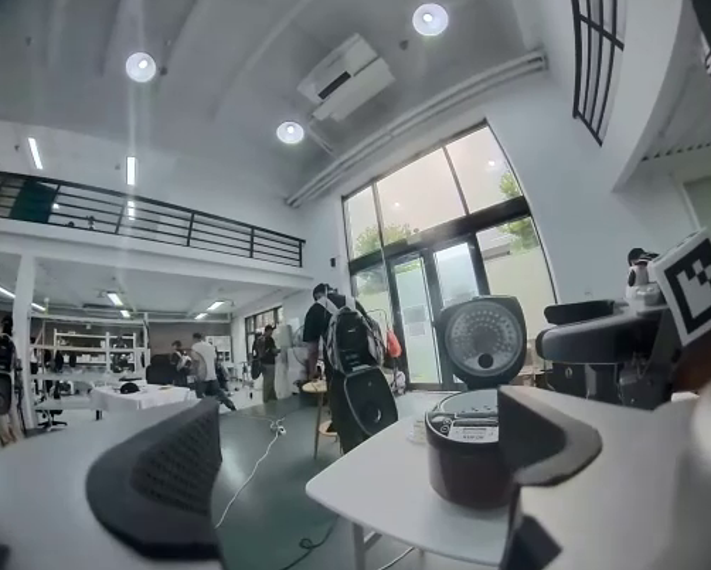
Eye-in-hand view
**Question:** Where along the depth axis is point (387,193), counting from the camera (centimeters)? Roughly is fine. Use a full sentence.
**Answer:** The depth of point (387,193) is 424 cm.

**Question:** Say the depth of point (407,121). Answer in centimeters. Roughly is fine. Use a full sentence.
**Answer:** Point (407,121) sits 326 cm from the camera.

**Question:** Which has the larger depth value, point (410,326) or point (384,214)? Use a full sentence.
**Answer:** Between point (410,326) and point (384,214), the greater distance from the camera belongs to point (384,214).

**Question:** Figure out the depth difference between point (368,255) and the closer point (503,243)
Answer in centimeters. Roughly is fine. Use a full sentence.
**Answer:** The extra depth of point (368,255) over point (503,243) is 154 cm.

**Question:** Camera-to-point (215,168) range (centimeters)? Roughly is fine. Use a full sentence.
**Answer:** The depth at point (215,168) is 388 cm.

